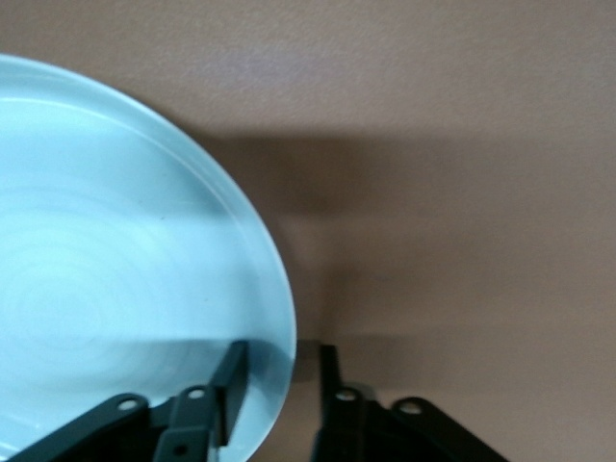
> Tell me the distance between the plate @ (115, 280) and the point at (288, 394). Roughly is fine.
roughly 9 cm
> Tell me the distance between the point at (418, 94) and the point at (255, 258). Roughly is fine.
roughly 9 cm
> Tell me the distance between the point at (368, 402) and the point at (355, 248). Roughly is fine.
roughly 6 cm
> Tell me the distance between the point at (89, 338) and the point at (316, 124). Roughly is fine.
roughly 13 cm
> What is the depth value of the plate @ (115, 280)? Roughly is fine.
The depth is 15 cm.
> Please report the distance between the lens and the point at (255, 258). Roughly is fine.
It's about 14 cm away.
